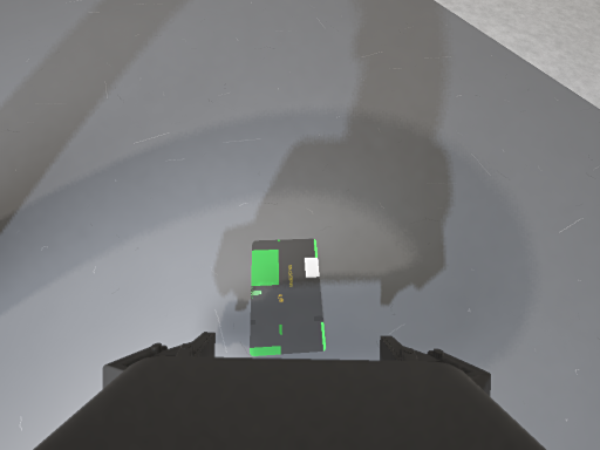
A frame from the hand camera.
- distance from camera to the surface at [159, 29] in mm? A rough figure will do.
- 321 mm
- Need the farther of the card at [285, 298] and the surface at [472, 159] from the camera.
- the surface at [472, 159]
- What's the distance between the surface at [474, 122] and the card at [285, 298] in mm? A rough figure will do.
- 290 mm
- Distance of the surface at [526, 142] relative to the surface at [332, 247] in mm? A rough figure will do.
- 260 mm
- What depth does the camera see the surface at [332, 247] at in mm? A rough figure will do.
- 205 mm
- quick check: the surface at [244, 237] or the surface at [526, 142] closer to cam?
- the surface at [244, 237]
